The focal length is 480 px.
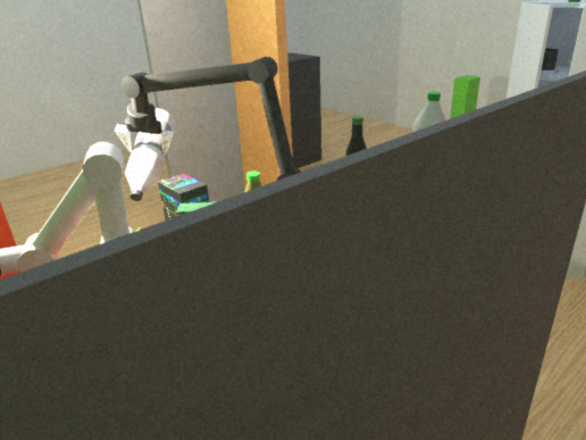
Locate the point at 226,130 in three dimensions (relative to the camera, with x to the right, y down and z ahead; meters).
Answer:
(-0.395, -0.534, 2.870)

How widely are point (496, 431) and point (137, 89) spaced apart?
3.923 feet

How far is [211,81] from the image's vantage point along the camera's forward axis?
3.723ft

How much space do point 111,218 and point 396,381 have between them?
0.592 m

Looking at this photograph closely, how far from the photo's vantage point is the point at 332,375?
0.552 meters

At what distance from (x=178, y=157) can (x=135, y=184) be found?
1487mm

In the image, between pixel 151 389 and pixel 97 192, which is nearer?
pixel 151 389

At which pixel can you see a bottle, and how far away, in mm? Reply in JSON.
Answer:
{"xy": [148, 158], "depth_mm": 1305}

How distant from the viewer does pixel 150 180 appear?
51.00 inches

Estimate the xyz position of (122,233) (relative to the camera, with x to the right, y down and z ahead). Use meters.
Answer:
(-0.329, 0.027, 0.933)

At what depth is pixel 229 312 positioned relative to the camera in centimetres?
41.0

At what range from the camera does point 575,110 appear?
0.792 meters

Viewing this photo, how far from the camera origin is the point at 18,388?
0.309m

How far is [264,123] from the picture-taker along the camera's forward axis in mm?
2493

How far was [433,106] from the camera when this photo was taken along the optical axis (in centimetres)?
113.1

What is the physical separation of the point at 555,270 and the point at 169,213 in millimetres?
868
